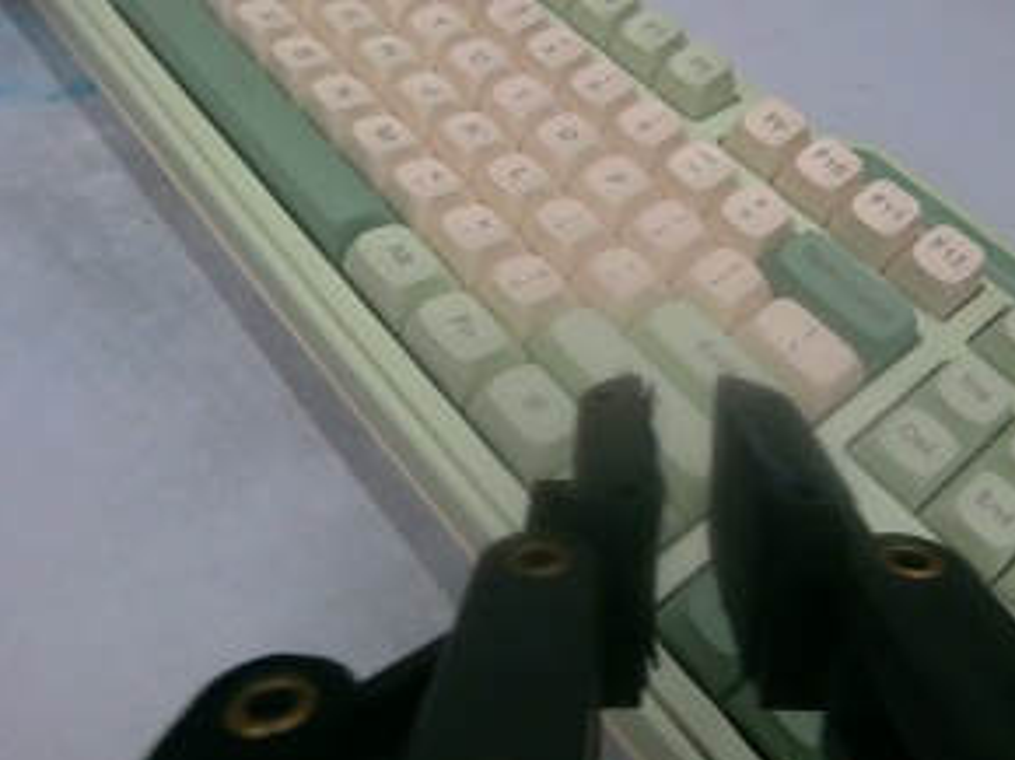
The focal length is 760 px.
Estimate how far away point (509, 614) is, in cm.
6.5
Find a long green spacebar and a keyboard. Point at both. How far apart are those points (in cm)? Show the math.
Long green spacebar: at (316, 187), depth ≈ 17.0 cm
Keyboard: at (523, 208), depth ≈ 17.7 cm
Difference across the image ≈ 4.6 cm
Depth difference = 17.7 - 17.0 = 0.7 cm
Straight-line distance = √(difference across the image² + depth difference²) = √(4.6² + 0.7²) = 4.7 cm
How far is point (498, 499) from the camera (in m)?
0.143
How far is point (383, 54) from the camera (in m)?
0.199
